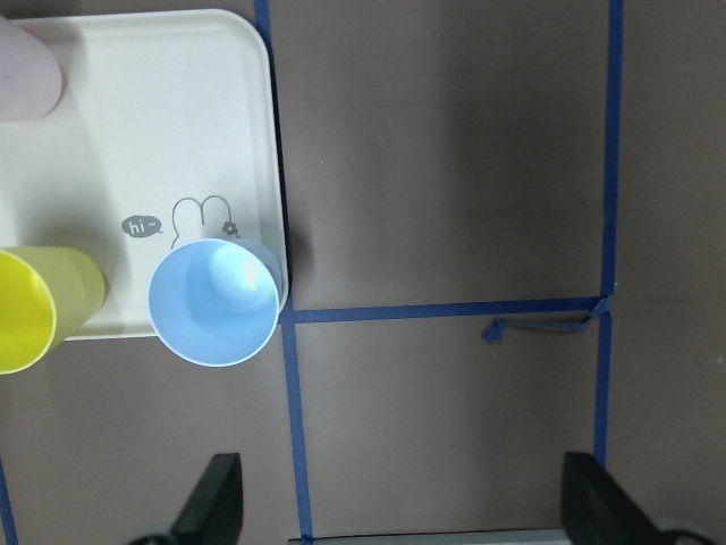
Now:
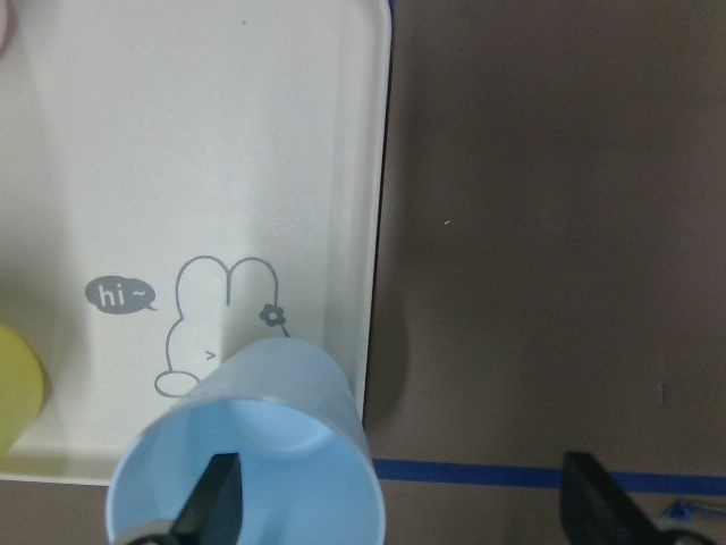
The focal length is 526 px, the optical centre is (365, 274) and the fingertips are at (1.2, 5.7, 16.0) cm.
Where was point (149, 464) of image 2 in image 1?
[167, 300]
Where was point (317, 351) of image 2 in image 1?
[255, 243]
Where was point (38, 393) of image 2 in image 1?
[102, 290]
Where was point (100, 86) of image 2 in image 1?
[115, 109]
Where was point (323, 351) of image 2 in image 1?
[262, 245]
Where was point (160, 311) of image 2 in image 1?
[165, 233]
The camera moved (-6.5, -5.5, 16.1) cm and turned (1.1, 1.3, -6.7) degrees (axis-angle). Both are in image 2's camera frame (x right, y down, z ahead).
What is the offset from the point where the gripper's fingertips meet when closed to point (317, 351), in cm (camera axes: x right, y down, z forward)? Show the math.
In image 1: (255, 243)
Lens distortion: small
Corrected for the turn = (255, 243) rotated by (-1.1, -1.3, 6.7) degrees = (246, 240)
Shift in y = 240 − 351 = -111 px
Pixels from centre = 240 − 274 = -34 px
Depth = (focal length × move down − pixels from centre × move ahead) / shift = (526 × (-5.5) − (-34) × 16.1) / (-111) = (-2893 − (-547.4)) / (-111) = -2345.6 / (-111) = 21.1 cm
Right of the camera = (x − centre x) × depth / focal length = (317 − 365) × 21.1 / 526 = -1.9 cm
Down from the camera = (y − centre y) × depth / focal length = (351 − 274) × 21.1 / 526 = 3.1 cm
From the fingertips = (right, down, depth) − fingertips = (-1.9, 3.1, 21.1) − (1.2, 5.7, 16.0) = (-3.1, -2.6, 5.1) cm
Between the fingers? no
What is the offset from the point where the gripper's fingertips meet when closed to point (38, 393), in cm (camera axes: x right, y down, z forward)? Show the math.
In image 1: (102, 290)
Lens distortion: small
Corrected for the turn = (102, 290) rotated by (-1.1, -1.3, 6.7) degrees = (86, 268)
Shift in y = 268 − 393 = -125 px
Pixels from centre = 268 − 274 = -6 px
Depth = (focal length × move down − pixels from centre × move ahead) / shift = (526 × (-5.5) − (-6) × 16.1) / (-125) = (-2893 − (-96.6)) / (-125) = -2796.4 / (-125) = 22.4 cm
Right of the camera = (x − centre x) × depth / focal length = (38 − 365) × 22.4 / 526 = -13.9 cm
Down from the camera = (y − centre y) × depth / focal length = (393 − 274) × 22.4 / 526 = 5.1 cm
From the fingertips = (right, down, depth) − fingertips = (-13.9, 5.1, 22.4) − (1.2, 5.7, 16.0) = (-15.1, -0.6, 6.4) cm
Between the fingers? no
